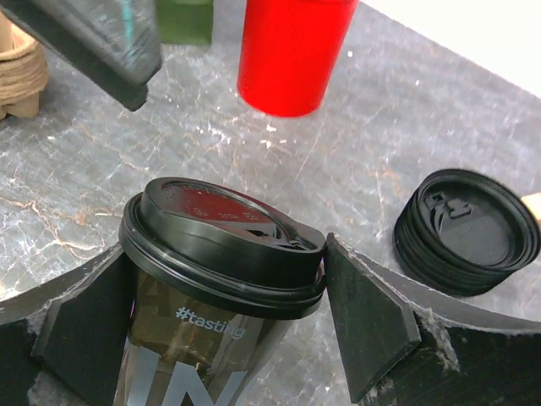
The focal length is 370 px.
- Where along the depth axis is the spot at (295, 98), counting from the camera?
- 40.2 cm
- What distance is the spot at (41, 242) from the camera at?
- 28.2 cm
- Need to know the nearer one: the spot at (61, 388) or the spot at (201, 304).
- The spot at (61, 388)
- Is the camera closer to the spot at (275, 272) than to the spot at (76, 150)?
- Yes
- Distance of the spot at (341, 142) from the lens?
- 41.2 cm
